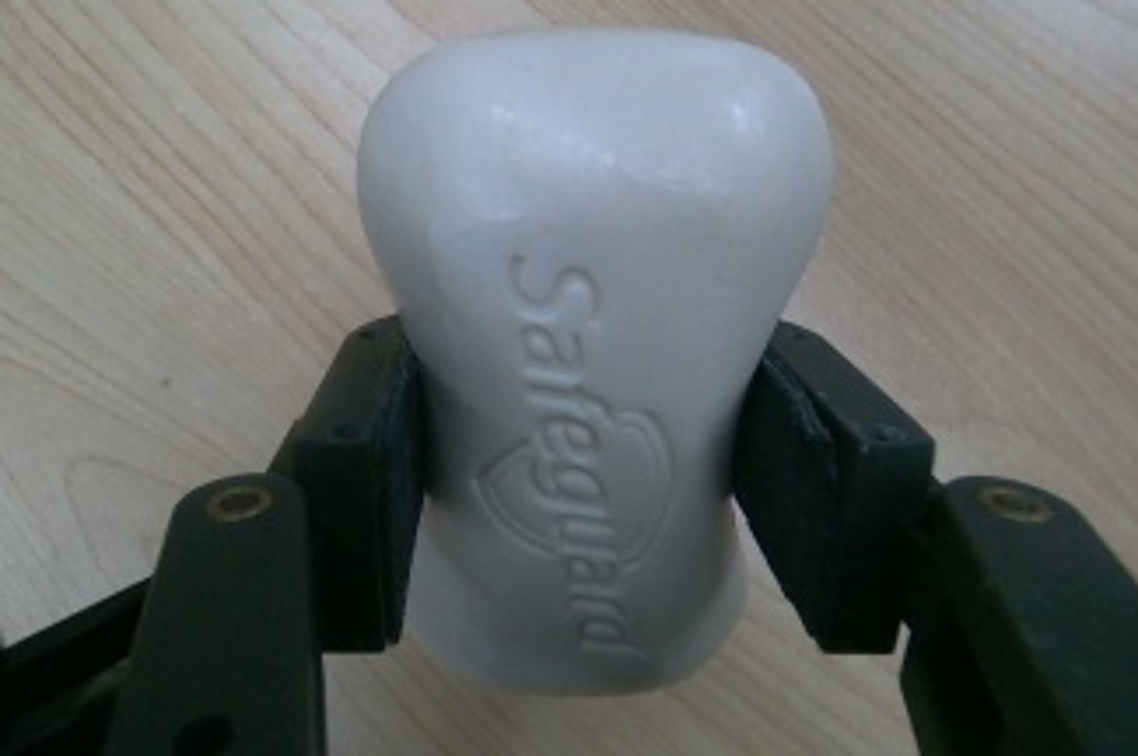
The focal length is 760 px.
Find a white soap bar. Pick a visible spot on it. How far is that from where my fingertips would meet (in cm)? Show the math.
Where the fingertips would meet: pixel (577, 379), depth ≈ 11.2 cm
White soap bar: pixel (597, 162), depth ≈ 7.2 cm
Ahead = object depth - fingertip depth = 7.2 - 11.2 = -4.0 cm
Right of the fingertips ≈ -0.1 cm
Down from the fingertips ≈ -2.3 cm
Total distance = √(ahead² + right² + down²) = √((-4.0)² + (-0.1)² + (-2.3)²) = 4.6 cm
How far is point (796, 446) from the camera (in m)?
0.079
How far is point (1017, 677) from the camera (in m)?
0.053
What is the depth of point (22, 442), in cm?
14.7
